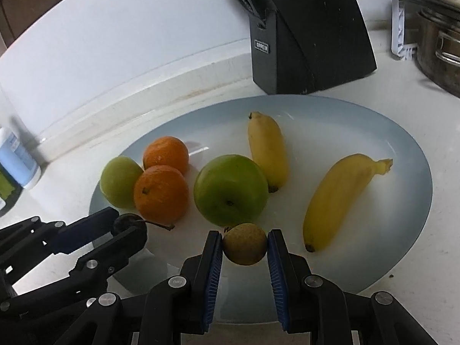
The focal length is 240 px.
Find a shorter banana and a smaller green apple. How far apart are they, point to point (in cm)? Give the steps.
Shorter banana: pixel (268, 151), depth ≈ 18.9 cm
Smaller green apple: pixel (121, 182), depth ≈ 18.4 cm
Offset in the image plane ≈ 12.8 cm
Depth offset = 18.9 - 18.4 = 0.5 cm
Total distance = √(offset in the image plane² + depth offset²) = √(12.8² + 0.5²) = 12.8 cm
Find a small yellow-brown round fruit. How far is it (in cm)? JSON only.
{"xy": [244, 243], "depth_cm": 11.0}
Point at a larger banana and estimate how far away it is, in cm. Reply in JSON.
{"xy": [340, 199], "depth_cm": 14.6}
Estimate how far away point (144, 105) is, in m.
0.35
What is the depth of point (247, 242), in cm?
11.0
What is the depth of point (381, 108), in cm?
23.8
